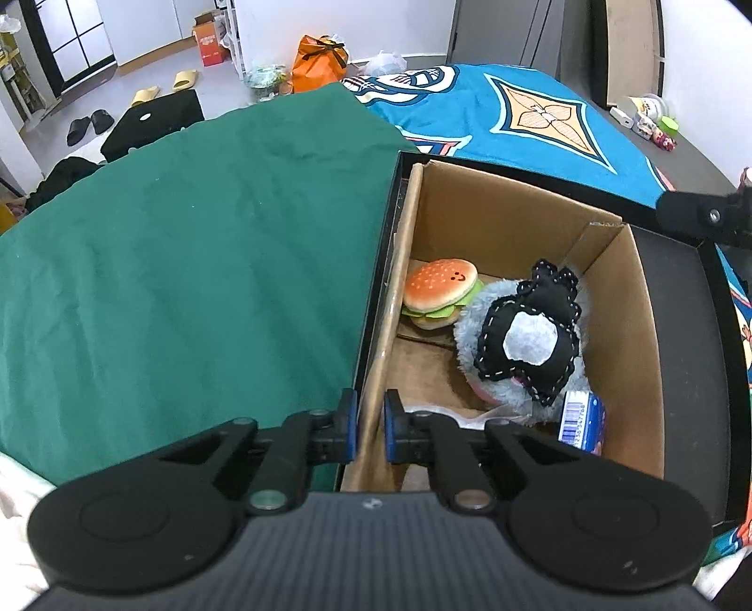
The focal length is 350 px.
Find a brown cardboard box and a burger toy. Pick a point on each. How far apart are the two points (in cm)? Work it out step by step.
Brown cardboard box: at (499, 223), depth ≈ 22.5 cm
Burger toy: at (437, 291), depth ≈ 21.8 cm
Offset across the image ≈ 6.7 cm
Depth offset = 22.5 − 21.8 = 0.7 cm
Total distance = √(offset across the image² + depth offset²) = √(6.7² + 0.7²) = 6.7 cm
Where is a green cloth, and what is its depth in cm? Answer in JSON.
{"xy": [194, 287], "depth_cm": 27.8}
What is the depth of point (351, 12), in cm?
102.3
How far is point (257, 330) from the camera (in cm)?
26.0
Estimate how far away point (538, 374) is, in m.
0.166
